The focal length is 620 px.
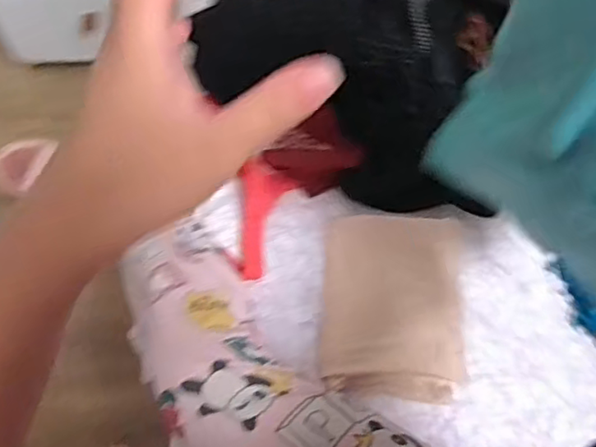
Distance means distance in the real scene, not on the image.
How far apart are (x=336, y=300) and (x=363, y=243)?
7.5 cm

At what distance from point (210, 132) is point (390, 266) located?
19.89 inches

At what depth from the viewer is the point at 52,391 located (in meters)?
1.029

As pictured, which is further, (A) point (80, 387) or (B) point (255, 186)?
(A) point (80, 387)

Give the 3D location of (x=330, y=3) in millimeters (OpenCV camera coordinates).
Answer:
(40, -276, 770)

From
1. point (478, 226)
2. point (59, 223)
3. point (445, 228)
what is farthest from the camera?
point (478, 226)

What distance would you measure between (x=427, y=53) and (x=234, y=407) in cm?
47.0

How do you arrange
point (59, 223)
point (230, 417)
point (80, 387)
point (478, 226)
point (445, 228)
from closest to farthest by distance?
point (59, 223) < point (230, 417) < point (445, 228) < point (478, 226) < point (80, 387)

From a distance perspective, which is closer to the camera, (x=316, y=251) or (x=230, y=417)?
(x=230, y=417)

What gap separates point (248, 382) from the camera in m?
0.584

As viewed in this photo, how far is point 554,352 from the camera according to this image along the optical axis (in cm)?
72.5

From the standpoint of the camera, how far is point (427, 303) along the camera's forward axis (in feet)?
2.303

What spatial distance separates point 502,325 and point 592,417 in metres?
0.141

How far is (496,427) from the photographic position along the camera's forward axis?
0.679 metres

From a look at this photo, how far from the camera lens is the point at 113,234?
0.231 metres

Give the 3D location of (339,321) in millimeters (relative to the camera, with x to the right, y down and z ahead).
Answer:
(49, 115, 716)

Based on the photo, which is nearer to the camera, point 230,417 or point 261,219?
point 230,417

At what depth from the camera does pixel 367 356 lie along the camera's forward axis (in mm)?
699

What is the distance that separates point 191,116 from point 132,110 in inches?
0.79

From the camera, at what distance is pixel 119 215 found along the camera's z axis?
0.747 ft

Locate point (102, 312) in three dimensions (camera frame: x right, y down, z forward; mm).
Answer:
(-345, 158, 1113)

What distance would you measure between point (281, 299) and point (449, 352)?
8.13 inches

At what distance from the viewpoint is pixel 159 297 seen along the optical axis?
651 millimetres
